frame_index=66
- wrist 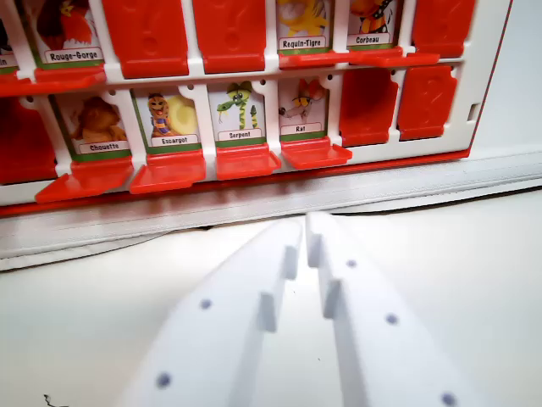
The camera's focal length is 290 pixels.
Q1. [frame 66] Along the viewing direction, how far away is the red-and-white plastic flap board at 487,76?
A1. The camera is 151 millimeters from the red-and-white plastic flap board at 487,76.

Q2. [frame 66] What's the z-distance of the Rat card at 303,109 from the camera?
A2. Looks like 150 millimeters.

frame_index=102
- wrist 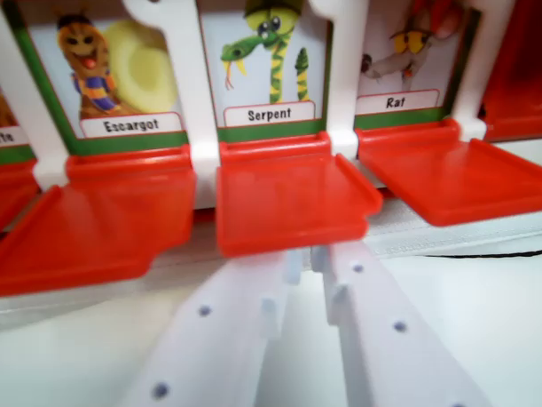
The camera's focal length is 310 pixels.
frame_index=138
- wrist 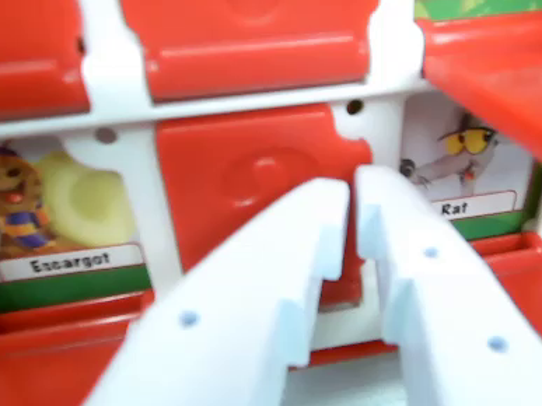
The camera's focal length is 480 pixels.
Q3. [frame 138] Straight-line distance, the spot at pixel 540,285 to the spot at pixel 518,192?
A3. Estimated: 16 millimeters.

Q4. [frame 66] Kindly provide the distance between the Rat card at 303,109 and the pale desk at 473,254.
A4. It comes to 133 millimeters.

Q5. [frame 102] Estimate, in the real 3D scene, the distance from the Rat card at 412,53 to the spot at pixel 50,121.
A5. My estimate is 80 millimeters.

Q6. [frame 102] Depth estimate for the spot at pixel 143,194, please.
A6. Approximately 61 millimeters.

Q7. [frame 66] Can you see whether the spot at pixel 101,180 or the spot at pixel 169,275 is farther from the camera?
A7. I think the spot at pixel 169,275.

